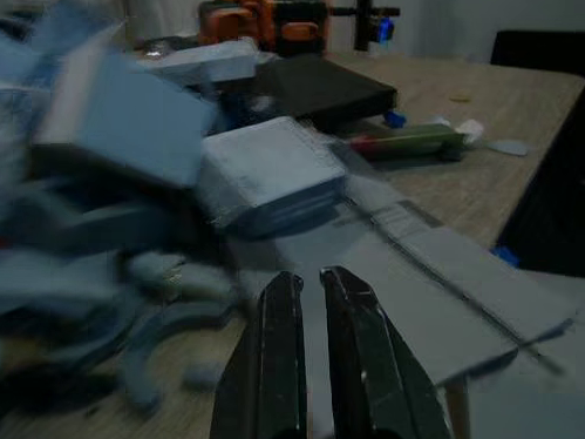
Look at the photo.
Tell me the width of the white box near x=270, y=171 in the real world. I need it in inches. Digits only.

3.3

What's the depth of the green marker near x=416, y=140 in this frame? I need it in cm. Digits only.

38.6

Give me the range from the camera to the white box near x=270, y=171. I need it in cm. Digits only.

27.7

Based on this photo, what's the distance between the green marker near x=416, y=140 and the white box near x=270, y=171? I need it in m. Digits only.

0.163

